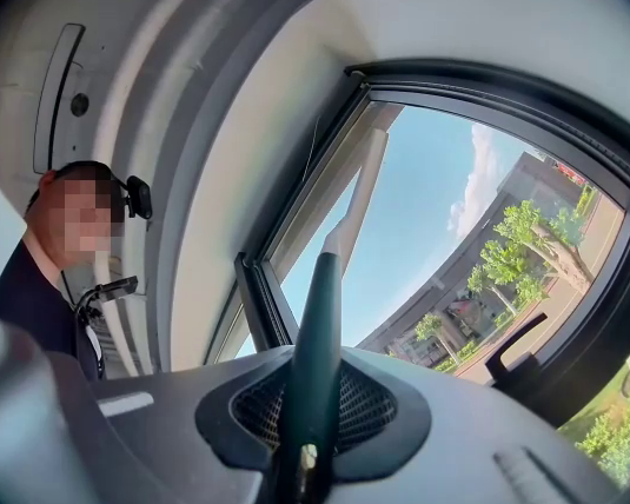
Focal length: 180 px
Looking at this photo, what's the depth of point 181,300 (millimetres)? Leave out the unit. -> 839
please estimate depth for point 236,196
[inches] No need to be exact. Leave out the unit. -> 26
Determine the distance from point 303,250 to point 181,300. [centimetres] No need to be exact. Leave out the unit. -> 75
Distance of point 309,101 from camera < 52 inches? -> yep
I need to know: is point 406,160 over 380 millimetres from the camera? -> yep
